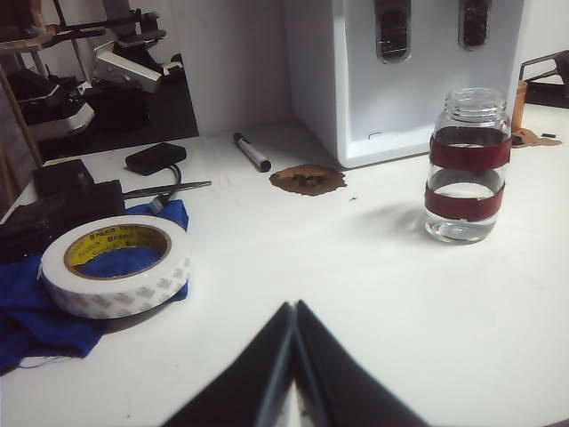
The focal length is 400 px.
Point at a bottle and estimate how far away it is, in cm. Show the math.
Pixel: (471, 142)
Edges: (460, 242), (476, 88)
Span in the image = sqrt((476 - 460)^2 + (242 - 88)^2) = 155 px
True span ≈ 13.6 cm
Distance from the camera = focal length * true span / span in the image = 400 * 13.6 / 155 = 35.1 cm
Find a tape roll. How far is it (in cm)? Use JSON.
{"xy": [123, 295], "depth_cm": 30.2}
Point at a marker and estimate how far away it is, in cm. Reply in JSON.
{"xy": [260, 160], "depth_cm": 56.5}
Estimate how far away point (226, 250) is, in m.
0.41
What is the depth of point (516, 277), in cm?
33.9
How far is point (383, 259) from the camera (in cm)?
37.5
